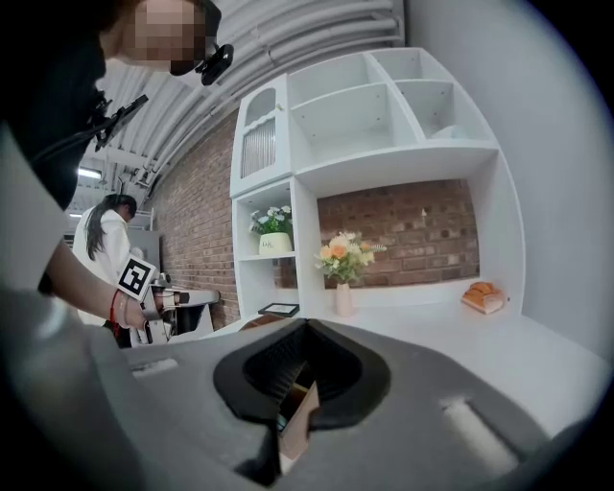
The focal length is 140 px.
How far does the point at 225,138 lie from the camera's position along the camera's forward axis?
1.090 meters

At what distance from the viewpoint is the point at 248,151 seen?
0.519 meters

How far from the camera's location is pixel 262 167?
48.3cm

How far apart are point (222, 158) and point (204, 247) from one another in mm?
823

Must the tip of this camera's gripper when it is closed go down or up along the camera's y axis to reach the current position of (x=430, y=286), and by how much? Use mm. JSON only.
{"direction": "down", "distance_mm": 107}

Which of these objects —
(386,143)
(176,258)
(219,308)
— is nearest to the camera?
(386,143)

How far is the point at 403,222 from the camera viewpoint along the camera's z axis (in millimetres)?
583

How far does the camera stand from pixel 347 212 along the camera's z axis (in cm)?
67.7

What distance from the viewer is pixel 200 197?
1176 mm

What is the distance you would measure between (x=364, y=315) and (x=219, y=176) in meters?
1.435

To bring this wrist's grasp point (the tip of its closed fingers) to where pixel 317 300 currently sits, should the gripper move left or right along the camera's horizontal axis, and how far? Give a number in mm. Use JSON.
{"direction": "right", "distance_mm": 41}

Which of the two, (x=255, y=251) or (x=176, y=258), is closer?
(x=255, y=251)

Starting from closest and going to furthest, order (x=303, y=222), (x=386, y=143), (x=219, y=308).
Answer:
(x=303, y=222), (x=386, y=143), (x=219, y=308)

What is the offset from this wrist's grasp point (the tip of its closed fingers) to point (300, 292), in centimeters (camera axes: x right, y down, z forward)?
(-1.5, 8.9, 31.5)

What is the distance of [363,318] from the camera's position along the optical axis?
0.460m

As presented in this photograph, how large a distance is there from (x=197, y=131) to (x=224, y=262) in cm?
171.5

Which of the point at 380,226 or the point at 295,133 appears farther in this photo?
the point at 380,226

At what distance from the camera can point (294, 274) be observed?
786mm

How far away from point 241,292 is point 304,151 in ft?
2.092

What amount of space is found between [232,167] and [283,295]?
0.656 metres

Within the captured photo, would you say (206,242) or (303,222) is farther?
(206,242)

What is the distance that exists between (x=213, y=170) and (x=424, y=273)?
68.52 inches

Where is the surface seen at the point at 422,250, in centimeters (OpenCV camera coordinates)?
(51.5, 2.2, 54.9)

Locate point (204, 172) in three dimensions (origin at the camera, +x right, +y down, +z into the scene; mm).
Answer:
(-1044, -748, 1184)

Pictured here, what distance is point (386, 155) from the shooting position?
34.6 cm

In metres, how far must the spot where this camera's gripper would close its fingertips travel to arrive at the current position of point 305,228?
0.400

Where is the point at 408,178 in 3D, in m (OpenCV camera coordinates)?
(0.402, -0.270, 0.481)
